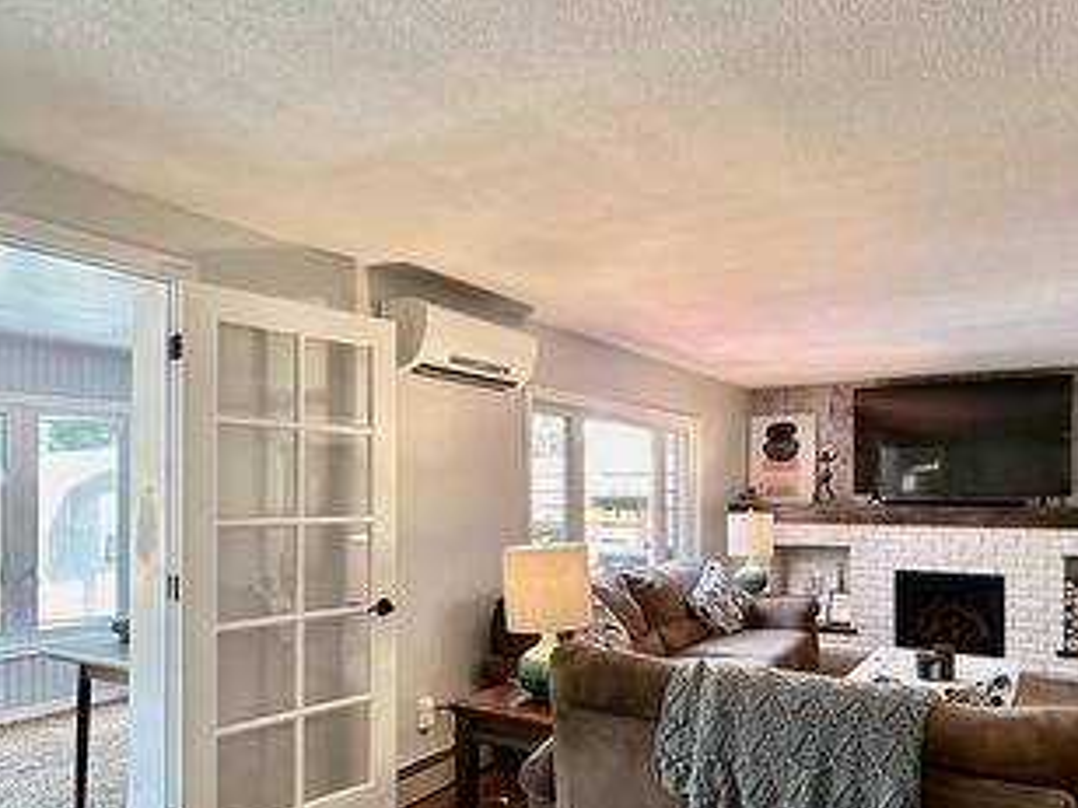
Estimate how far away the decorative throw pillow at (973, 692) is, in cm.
326.2
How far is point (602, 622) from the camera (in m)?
3.655
